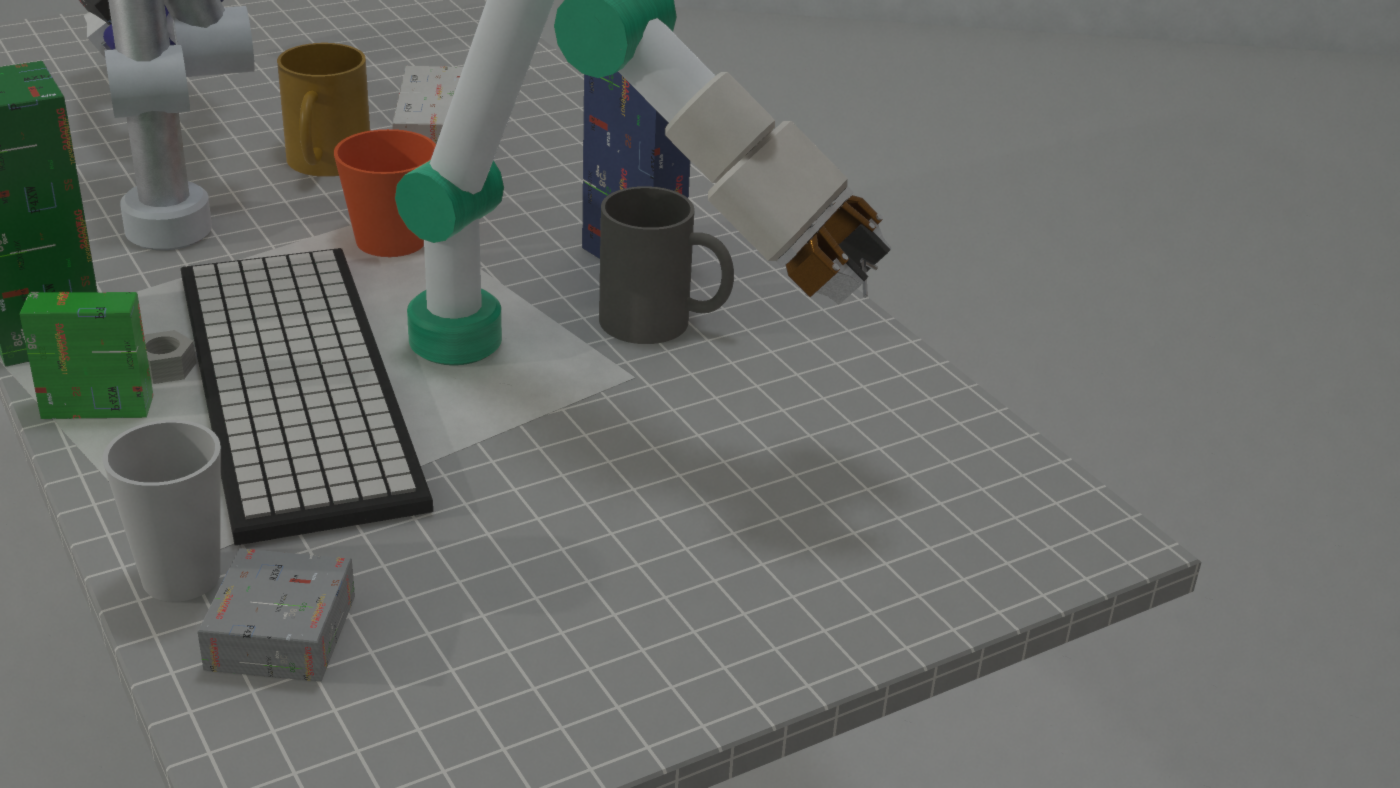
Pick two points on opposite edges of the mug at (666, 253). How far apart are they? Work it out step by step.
Real size ≈ 12.0 cm
Opposite edges: (666, 189), (666, 341)
Size in pixels = 341 − 189 = 152 px
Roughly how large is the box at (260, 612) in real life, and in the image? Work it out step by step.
Real size ≈ 7.9 cm
Opposite edges: (209, 608), (345, 620)
Size in pixels = √((345 − 209)² + (620 − 608)²) = 137 px
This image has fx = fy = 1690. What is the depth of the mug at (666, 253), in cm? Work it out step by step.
Distance from the camera = focal length × real size ÷ size in pixels = 1690 × 12.0 ÷ 152 = 133.4 cm
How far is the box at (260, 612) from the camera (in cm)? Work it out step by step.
Distance from the camera = focal length × real size ÷ size in pixels = 1690 × 7.9 ÷ 137 = 97.5 cm
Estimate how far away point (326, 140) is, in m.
1.52
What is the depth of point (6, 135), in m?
1.17
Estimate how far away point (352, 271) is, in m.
1.40
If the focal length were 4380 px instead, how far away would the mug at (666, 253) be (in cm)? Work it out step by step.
Distance from the camera = focal length × real size ÷ size in pixels = 4380 × 12.0 ÷ 152 = 345.8 cm
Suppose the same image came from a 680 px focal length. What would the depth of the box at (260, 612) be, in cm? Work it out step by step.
Distance from the camera = focal length × real size ÷ size in pixels = 680 × 7.9 ÷ 137 = 39.2 cm
